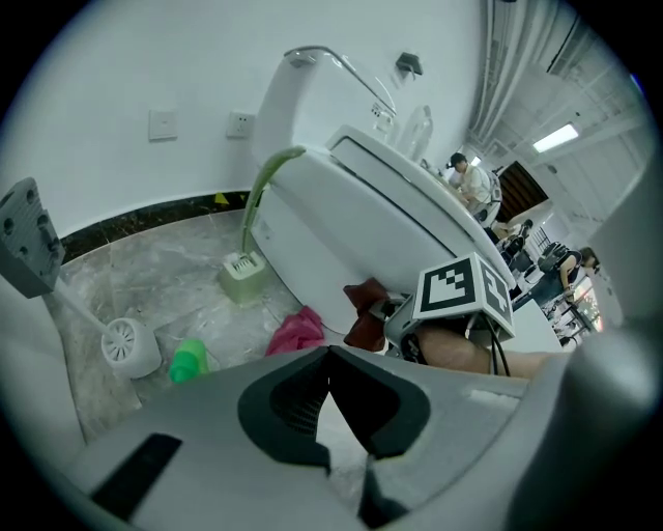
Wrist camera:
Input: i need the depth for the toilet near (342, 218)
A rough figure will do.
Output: 245 millimetres
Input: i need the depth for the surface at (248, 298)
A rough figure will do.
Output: 402 millimetres
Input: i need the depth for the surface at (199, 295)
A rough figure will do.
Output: 356 millimetres
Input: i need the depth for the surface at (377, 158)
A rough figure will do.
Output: 183 millimetres
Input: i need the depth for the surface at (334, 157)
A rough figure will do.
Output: 244 millimetres
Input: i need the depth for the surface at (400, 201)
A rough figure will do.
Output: 181 millimetres
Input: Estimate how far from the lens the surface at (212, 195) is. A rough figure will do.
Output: 501 millimetres
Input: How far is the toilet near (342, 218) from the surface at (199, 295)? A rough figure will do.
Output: 424 millimetres
